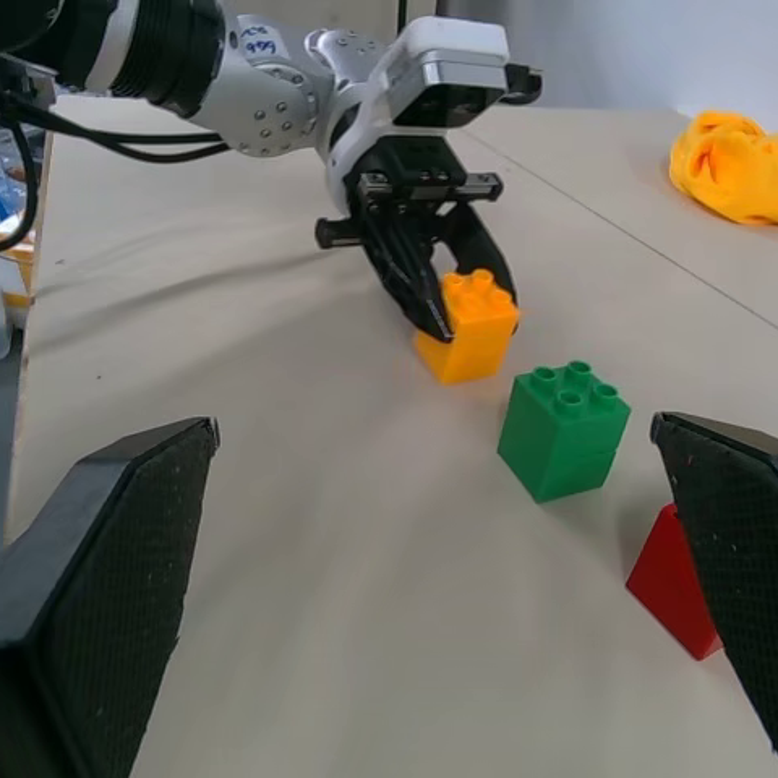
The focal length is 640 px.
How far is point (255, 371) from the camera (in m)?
0.289
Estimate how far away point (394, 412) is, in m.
0.275
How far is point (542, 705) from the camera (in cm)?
17.5
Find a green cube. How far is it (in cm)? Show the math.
Position in the image: (568, 417)
Endpoints: (508, 414), (614, 450)
Size in the image = √((614 − 508)² + (450 − 414)²) = 112 px
True size ≈ 4.1 cm
Distance = focal length × true size ÷ size in the image = 640 × 4.1 ÷ 112 = 23.4 cm
